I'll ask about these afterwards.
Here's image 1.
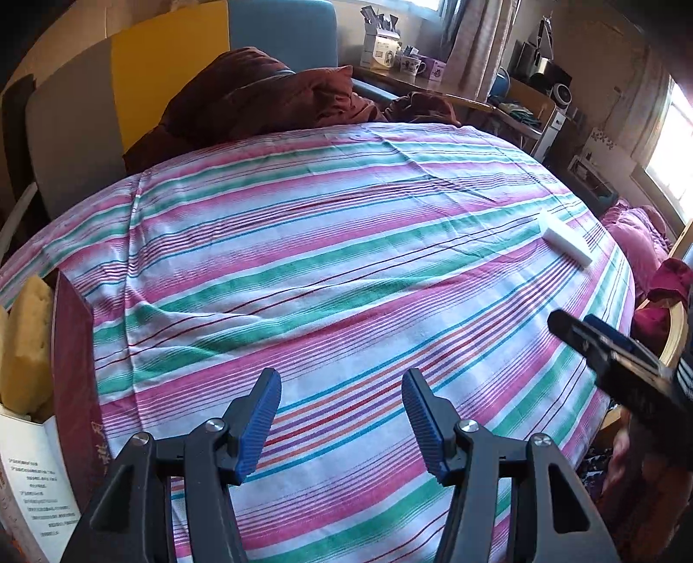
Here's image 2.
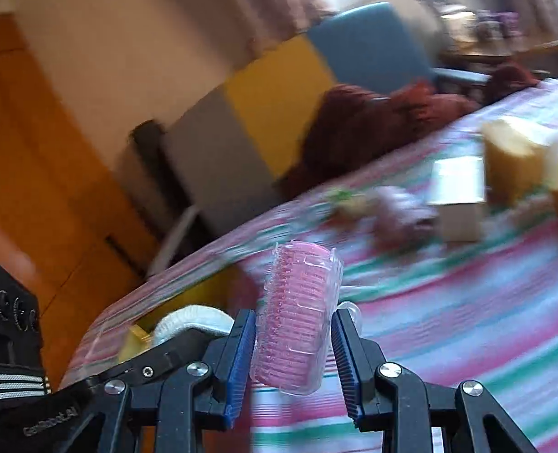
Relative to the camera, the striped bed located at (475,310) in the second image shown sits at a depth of 17.6 cm.
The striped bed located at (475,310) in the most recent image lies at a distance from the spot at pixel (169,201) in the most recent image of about 129.2 cm.
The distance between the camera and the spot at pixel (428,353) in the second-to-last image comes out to 16.7 cm.
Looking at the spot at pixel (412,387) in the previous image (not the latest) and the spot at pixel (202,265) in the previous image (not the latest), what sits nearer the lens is the spot at pixel (412,387) in the previous image (not the latest).
